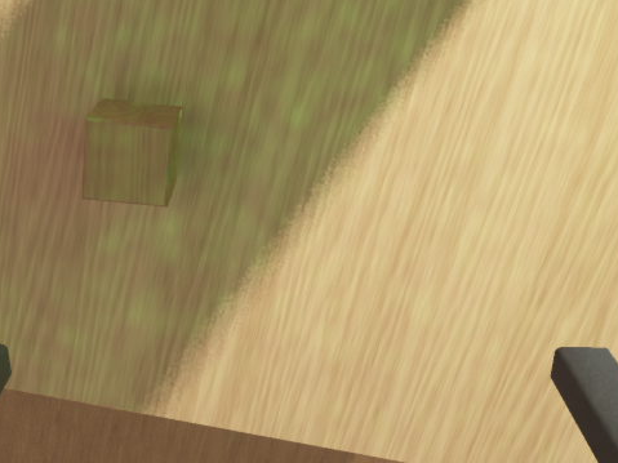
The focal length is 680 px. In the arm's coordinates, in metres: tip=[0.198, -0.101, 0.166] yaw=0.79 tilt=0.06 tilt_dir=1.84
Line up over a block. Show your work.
Block: pixel (130, 152)
Where the gripper would land: (269, 119)
Error right in the picture ≈ -0.054 m
Error up in the picture ≈ -0.003 m
Picture right, in the arm's axes = (cos(yaw), sin(yaw)) = (cos(0.79), sin(0.79)) = (0.704, 0.710)
Picture up, in the arm's axes = (-sin(yaw), cos(yaw)) = (-0.710, 0.704)
Move = error right × picture right + error up × picture up = -0.054 × (0.704, 0.710) + (-0.003) × (-0.710, 0.704) = (-0.036, -0.040) m
New position = tip + move = (0.198, -0.101) + (-0.036, -0.040) = (0.162, -0.141) m
Distance to move = √((-0.036)² + (-0.040)²) = 0.054 m
Already lined up (within 0.02 m)? 0.054 ≥ 0.02, so no
